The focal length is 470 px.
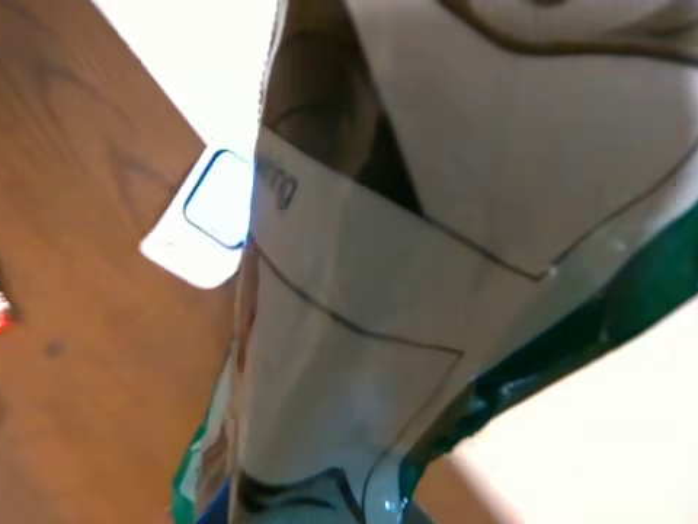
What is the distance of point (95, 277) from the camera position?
419 millimetres

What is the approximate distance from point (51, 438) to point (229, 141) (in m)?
0.350

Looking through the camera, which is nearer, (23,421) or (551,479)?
(23,421)

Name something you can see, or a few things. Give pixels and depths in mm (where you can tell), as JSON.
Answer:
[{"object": "barcode scanner", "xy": [220, 203], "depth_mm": 447}, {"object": "green-and-white pouch", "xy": [422, 291]}]

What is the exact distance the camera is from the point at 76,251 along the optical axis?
1.358 feet

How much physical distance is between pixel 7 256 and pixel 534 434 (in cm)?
61.6

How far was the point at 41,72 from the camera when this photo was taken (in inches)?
17.17

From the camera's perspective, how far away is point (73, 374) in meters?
0.385

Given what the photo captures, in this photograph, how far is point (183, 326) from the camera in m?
0.465

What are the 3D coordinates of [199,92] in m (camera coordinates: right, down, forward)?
(-0.167, -0.189, 0.511)

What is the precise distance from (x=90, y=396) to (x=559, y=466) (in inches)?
22.37

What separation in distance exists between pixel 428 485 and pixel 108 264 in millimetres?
485

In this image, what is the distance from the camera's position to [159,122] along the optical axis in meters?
0.511

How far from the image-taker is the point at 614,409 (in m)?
0.540

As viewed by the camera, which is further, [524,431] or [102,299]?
[524,431]

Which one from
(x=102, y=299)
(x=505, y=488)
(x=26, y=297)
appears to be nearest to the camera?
(x=26, y=297)

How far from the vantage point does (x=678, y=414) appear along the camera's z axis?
0.513m

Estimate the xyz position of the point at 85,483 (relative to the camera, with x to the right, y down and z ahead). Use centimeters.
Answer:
(-21.9, 18.5, 36.9)
